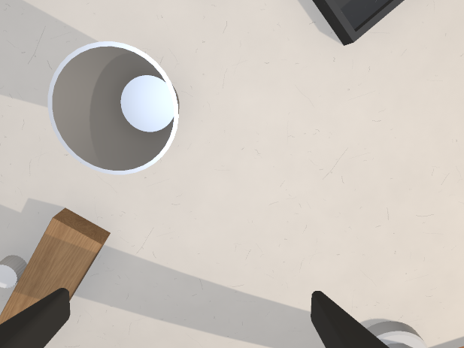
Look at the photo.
How far is the cap located at 8,271 laterally from where the fingertips are? No need to be exact. Answer: 23 centimetres to the left
what's the side-to-side gap from the fingers to the block located at 56,261
No need to be exact. Answer: 17 centimetres to the left
What side-to-side motion aligns the claw with the cup located at 113,107? No need to be exact. Answer: 9 centimetres to the left
Along the approach axis, how far is the cap located at 8,271 ahead of the jaws? No need to be exact. Answer: 23 centimetres
from the fingertips, is the surface at 93,328 under 70 centimetres away Answer: Yes
What vertical correction in the tool frame aligns the tool tip with the cup located at 113,107? No need to be exact. Answer: 9 centimetres up
Please find the distance between the surface at 253,319 and the gripper's fingertips. No need to be exact. Answer: 32 centimetres
